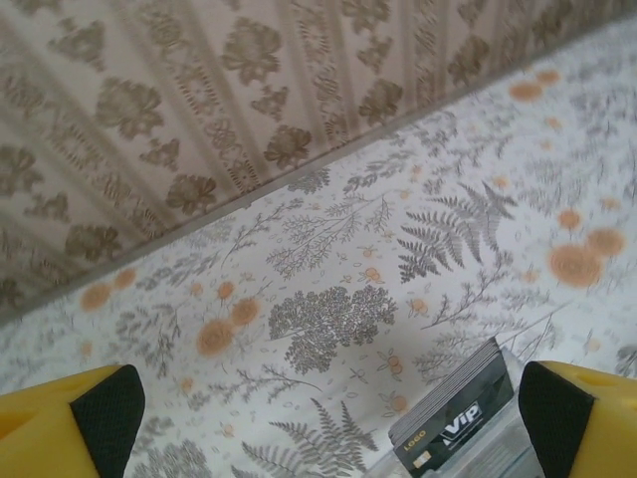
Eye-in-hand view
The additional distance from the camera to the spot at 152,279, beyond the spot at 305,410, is 12.3 cm.
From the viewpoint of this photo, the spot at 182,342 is 41.5 cm away.
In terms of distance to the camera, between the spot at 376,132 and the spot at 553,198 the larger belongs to the spot at 376,132.
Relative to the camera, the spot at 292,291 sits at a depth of 42.1 cm.
